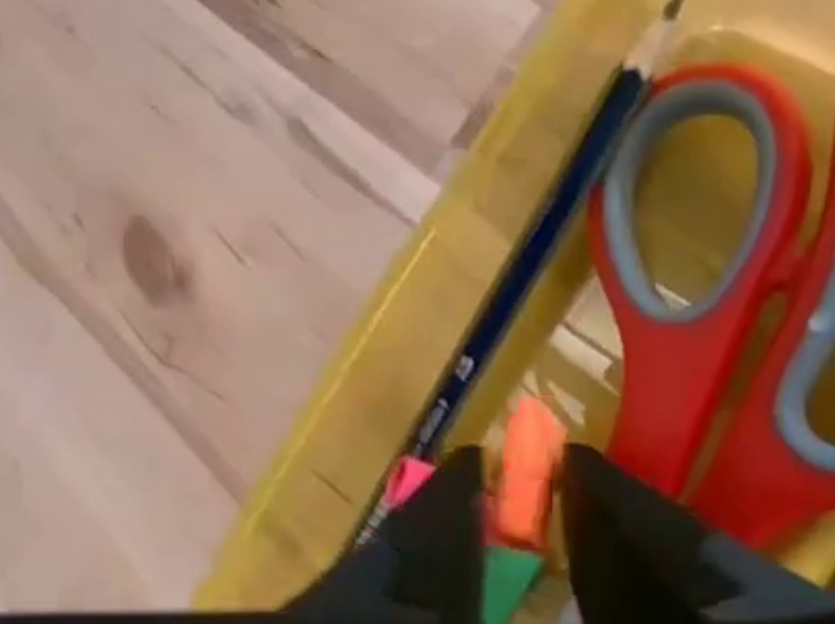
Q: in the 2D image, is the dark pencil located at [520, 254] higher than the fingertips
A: Yes
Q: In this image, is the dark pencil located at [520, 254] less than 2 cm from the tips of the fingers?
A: No
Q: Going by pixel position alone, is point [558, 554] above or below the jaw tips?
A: Below
